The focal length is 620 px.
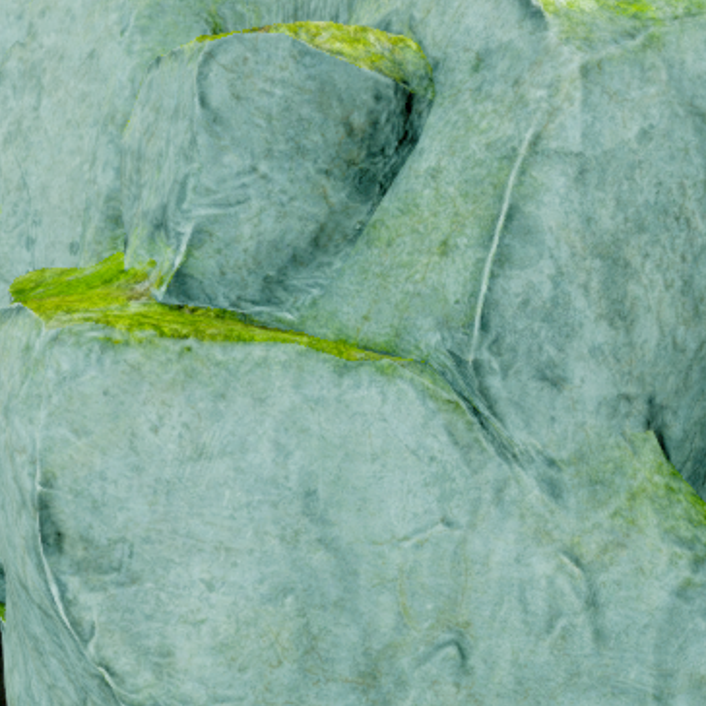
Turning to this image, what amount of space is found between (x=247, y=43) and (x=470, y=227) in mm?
1126

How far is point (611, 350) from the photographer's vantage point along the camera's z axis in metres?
2.33

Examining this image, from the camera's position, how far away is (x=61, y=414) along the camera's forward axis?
2.13m

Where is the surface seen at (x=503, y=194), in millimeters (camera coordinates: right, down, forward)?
(538, -573, 2173)

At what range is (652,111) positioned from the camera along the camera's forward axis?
7.07 feet

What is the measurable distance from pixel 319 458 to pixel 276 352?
0.40 meters

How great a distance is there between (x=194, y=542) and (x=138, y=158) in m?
1.96

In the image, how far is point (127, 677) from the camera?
7.25 ft

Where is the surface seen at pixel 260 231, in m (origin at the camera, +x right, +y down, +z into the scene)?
(-0.39, -0.51, 2.55)

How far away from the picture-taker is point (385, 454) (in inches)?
87.4

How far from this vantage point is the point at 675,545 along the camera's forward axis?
2.30m

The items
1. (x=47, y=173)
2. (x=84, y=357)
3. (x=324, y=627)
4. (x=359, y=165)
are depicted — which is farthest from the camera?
(x=47, y=173)

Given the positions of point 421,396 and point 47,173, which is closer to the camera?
point 421,396

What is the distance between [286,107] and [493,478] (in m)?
1.60

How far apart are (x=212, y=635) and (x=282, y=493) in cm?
52

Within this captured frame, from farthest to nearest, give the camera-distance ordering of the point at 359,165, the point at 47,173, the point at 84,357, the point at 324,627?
the point at 47,173, the point at 359,165, the point at 324,627, the point at 84,357

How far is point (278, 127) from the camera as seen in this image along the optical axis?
241 centimetres

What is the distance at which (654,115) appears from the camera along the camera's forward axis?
2.16 metres

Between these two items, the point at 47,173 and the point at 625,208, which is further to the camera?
the point at 47,173

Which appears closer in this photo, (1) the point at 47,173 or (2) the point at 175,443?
(2) the point at 175,443

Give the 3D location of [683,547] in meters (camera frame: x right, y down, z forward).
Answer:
(1.19, 0.69, 2.31)

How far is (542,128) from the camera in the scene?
2139 millimetres

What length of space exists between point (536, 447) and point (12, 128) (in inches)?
167
